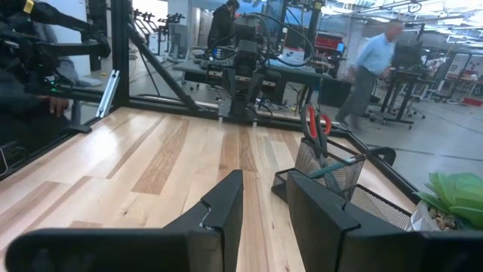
How far past the fingertips, in the pointing direction, is the red-handled scissors at (315, 134)? Measure in meters. Use a full sentence.

The forward distance from the fingertips along the tool axis to the red-handled scissors at (315, 134) is 0.309 metres.

What's the lateral misalignment of the red-handled scissors at (315, 134) relative to the jaws? Measure in meters. Use a full sentence.

Laterally, the red-handled scissors at (315, 134) lie away from the gripper tips by 0.118 metres to the right.

